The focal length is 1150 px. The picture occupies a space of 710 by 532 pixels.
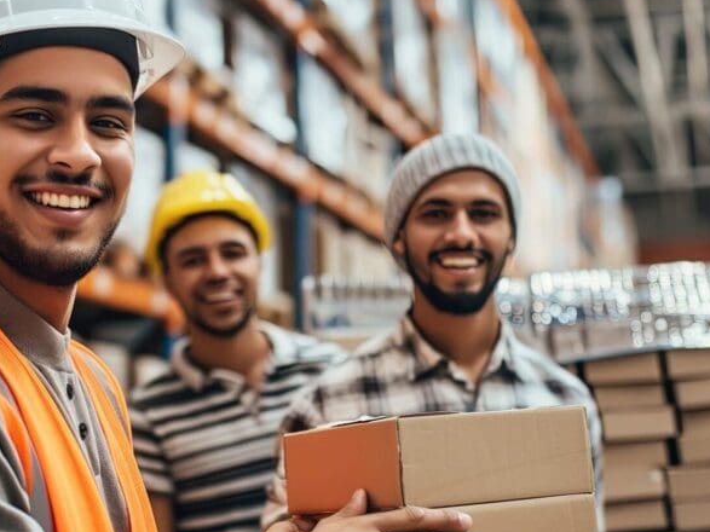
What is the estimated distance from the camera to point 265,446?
3223mm

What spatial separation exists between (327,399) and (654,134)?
19.1 m

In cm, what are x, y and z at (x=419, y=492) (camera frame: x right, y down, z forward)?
(9, 31, 158)

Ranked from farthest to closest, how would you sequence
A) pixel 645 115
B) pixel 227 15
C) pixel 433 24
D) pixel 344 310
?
pixel 645 115 > pixel 433 24 > pixel 227 15 > pixel 344 310

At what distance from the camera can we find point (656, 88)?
17529 mm

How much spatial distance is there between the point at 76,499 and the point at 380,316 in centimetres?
308

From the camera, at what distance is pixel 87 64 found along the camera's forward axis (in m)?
1.51

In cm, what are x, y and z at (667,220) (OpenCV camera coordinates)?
(710, -103, 2630)

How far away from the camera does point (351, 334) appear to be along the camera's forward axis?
166 inches

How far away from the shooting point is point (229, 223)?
11.5 feet

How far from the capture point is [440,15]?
832 centimetres

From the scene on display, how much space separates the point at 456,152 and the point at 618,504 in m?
1.60

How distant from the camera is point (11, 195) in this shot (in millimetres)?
1470

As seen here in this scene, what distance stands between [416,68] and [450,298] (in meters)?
5.25

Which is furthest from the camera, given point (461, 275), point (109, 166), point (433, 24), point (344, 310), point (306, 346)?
point (433, 24)

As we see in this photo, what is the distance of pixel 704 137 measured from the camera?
2377 centimetres

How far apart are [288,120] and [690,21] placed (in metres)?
11.0

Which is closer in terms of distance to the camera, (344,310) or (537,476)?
(537,476)

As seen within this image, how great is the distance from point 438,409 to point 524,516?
1114 millimetres

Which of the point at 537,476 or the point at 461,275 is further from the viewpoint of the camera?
the point at 461,275

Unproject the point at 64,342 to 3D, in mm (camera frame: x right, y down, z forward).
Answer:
(-397, 105, 1574)

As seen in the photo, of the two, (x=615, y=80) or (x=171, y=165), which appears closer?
(x=171, y=165)

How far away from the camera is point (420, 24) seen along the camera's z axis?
801cm
